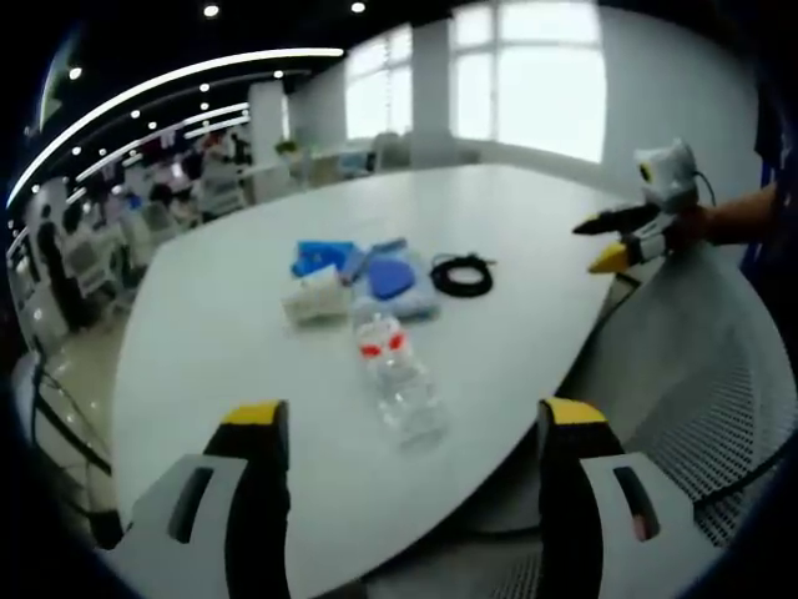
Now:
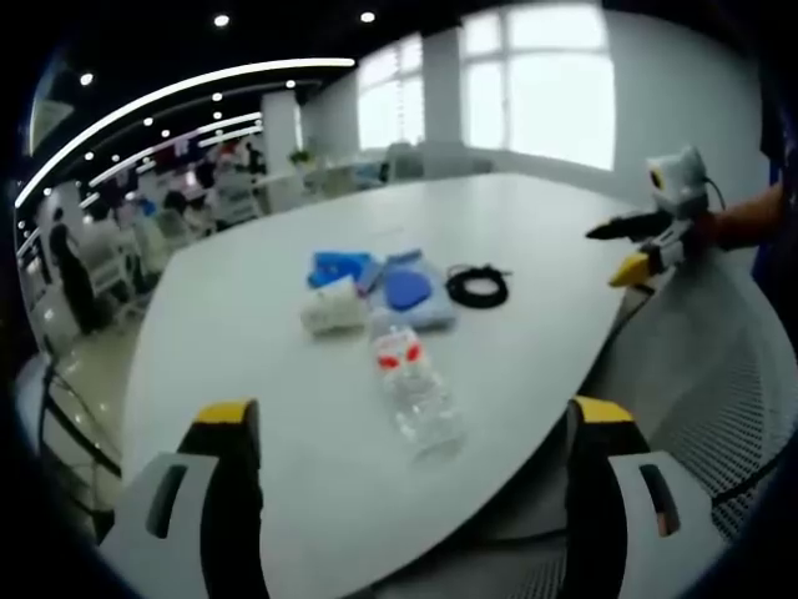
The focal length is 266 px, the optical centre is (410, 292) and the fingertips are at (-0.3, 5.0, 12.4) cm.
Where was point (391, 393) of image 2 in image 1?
[374, 382]
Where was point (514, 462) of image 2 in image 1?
[497, 454]
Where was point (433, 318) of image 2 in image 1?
[416, 307]
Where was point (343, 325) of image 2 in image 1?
[326, 313]
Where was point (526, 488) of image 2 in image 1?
[510, 480]
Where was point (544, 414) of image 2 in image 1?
[527, 406]
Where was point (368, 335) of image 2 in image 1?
[351, 323]
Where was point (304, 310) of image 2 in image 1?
[288, 299]
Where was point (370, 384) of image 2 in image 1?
[353, 373]
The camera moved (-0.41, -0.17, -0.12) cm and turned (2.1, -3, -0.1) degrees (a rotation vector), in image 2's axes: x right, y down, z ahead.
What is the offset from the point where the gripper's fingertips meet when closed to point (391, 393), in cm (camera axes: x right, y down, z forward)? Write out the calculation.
Same point in image 1: (374, 382)
Lens distortion: small
Without the rotation = (374, 382) rotated by (-2.1, 3, 0.1) degrees = (388, 392)
Parallax in x = 388 - 391 = -3 px, too small to triangulate
Estimated depth ≈ 25.4 cm
Right of the camera ≈ -1.9 cm
Down from the camera ≈ 10.1 cm
Offset = (right, down, depth) - fingertips = (-1.9, 10.1, 25.4) - (-0.3, 5.0, 12.4) = (-1.6, 5.1, 13.0) cm
Is that point where the fingertips would close? no
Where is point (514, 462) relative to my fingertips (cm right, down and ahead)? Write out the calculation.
Same point in image 1: (497, 454)
Lens distortion: too large to triangulate
Estimated depth ≈ 19.2 cm
Right of the camera ≈ 9.5 cm
Down from the camera ≈ 15.4 cm
Offset = (right, down, depth) - fingertips = (9.5, 15.4, 19.2) - (-0.3, 5.0, 12.4) = (9.8, 10.4, 6.8) cm
Is that point where the fingertips would close? no
